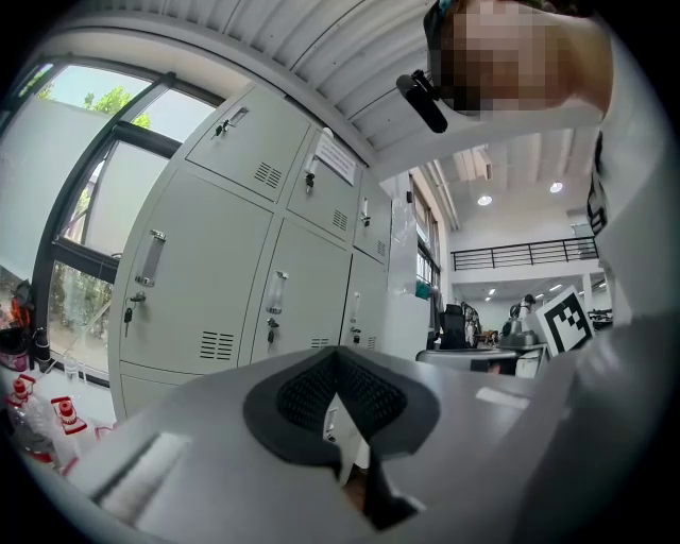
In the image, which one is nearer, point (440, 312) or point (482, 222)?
point (440, 312)

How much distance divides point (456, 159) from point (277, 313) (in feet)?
18.548

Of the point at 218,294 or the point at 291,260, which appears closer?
the point at 218,294

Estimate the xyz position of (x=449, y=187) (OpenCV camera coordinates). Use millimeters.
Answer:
(3690, -2667, 4260)

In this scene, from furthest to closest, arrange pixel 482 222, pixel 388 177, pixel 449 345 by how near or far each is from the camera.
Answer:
1. pixel 482 222
2. pixel 449 345
3. pixel 388 177

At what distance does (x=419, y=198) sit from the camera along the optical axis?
173.61 inches

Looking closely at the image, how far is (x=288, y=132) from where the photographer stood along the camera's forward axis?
0.438 meters

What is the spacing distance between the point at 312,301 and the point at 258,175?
38.8 centimetres

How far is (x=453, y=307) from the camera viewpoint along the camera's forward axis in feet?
7.646

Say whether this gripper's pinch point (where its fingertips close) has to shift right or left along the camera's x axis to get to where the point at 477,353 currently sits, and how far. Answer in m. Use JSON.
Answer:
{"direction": "right", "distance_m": 0.125}

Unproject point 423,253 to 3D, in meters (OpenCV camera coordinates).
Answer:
(2.234, -0.406, 3.830)

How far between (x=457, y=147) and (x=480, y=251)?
18.668 ft

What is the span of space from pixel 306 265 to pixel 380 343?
534 mm

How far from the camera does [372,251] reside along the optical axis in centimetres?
71.3

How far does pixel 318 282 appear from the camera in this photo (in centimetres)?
48.9

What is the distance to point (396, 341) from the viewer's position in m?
0.778

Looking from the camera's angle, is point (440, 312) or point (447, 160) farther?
point (447, 160)

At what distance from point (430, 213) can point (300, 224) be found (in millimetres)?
6052

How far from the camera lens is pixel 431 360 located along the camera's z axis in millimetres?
141

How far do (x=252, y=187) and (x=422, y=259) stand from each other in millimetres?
4078

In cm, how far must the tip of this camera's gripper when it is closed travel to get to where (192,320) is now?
33.8

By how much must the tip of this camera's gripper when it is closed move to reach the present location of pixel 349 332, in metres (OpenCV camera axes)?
(0.037, 0.179, 0.456)

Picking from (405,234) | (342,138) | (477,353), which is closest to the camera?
(477,353)

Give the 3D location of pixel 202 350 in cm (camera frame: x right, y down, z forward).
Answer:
(-28.2, 17.1, 25.7)

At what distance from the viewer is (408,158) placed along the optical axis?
1374mm

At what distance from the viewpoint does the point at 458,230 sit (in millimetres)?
5587

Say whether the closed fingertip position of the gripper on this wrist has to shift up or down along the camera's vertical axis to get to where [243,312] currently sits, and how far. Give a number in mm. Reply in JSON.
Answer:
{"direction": "down", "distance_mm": 47}
